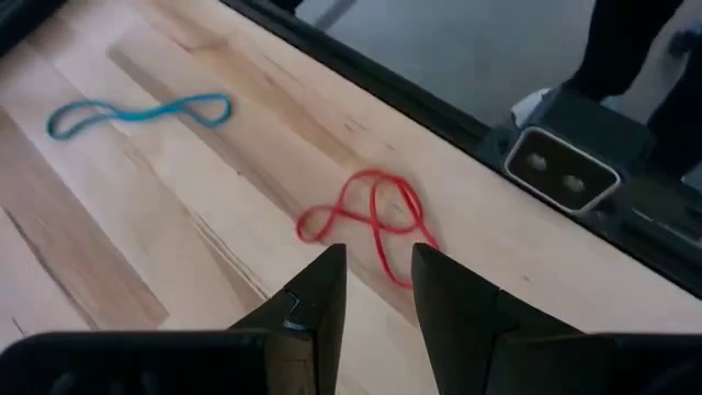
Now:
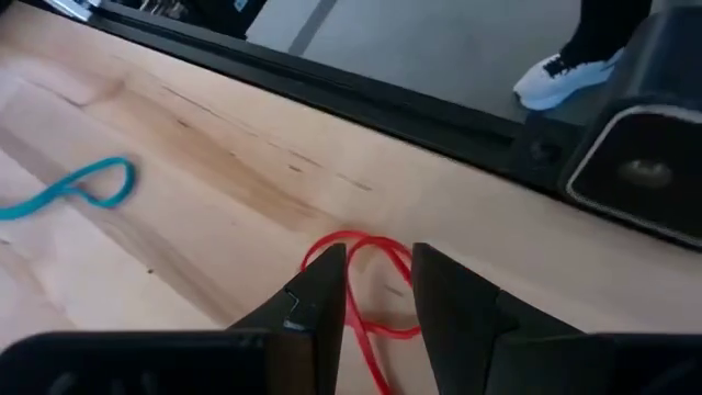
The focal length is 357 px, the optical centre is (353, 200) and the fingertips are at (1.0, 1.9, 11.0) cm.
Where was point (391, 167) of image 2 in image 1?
[408, 138]
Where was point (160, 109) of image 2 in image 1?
[253, 65]
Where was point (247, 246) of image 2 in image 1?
[309, 169]
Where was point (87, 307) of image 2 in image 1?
[189, 190]
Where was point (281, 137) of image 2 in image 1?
[340, 105]
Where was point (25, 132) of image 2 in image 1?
[143, 59]
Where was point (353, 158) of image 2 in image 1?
[385, 127]
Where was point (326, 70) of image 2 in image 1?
[366, 61]
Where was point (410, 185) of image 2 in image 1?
[418, 151]
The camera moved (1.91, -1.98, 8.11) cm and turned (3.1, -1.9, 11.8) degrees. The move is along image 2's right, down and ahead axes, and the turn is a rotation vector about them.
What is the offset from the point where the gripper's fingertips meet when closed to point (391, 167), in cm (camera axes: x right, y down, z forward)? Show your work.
Match in image 1: (408, 138)
Lens distortion: small
With the camera's turn undone = (408, 138) rotated by (-3.1, 1.9, -11.8) degrees = (408, 146)
Parallax in y = 146 - 167 = -21 px
Pixels from centre = 146 - 200 = -54 px
Depth = (focal length * move down - pixels from centre * move ahead) / parallax = (357 * (-1.98) - (-54) * 8.11) / (-21) = (-706.86 - (-437.94)) / (-21) = -268.92 / (-21) = 12.8 cm
Right of the camera = (x - centre x) * depth / focal length = (391 - 353) * 12.8 / 357 = 1.4 cm
Down from the camera = (y - centre y) * depth / focal length = (167 - 200) * 12.8 / 357 = -1.2 cm
From the fingertips = (right, down, depth) - fingertips = (1.4, -1.2, 12.8) - (1.0, 1.9, 11.0) = (0.4, -3.1, 1.8) cm
If I closed now, would that point be between the fingertips? no
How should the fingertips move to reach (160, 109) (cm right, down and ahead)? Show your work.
Match in image 1: (253, 65)
Lens distortion: small
With the camera's turn undone = (253, 65) rotated by (-3.1, 1.9, -11.8) degrees = (244, 109)
Parallax in x = 244 - 160 = 84 px
Pixels from centre = 244 - 353 = -109 px
Depth = (focal length * move right - pixels from centre * move ahead) / parallax = (357 * 1.91 - (-109) * 8.11) / 84 = (681.87 - (-883.99)) / 84 = 1565.86 / 84 = 18.6 cm
Right of the camera: about -10.1 cm
Down from the camera: about -4.9 cm
From the fingertips = (right, down, depth) - fingertips = (-10.1, -4.9, 18.6) - (1.0, 1.9, 11.0) = (-11.1, -6.8, 7.6) cm
If I closed now, would that point be between the fingertips? no
